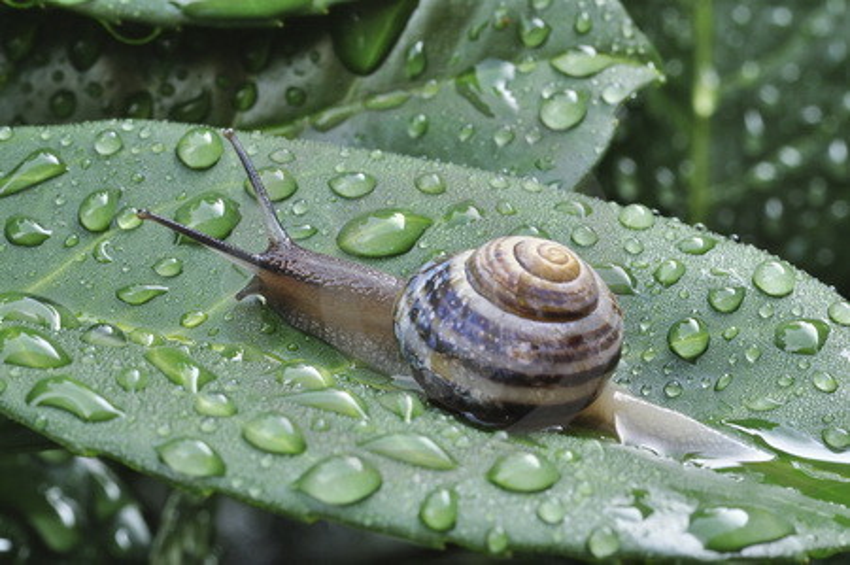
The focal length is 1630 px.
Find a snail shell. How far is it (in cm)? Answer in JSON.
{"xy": [510, 331], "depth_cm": 15.7}
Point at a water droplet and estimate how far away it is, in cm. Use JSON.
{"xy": [737, 528], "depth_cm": 12.6}
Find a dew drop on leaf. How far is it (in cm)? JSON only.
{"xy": [72, 399], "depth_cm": 12.8}
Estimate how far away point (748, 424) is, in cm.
14.8
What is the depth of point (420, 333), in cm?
16.1
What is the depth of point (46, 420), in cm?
12.7
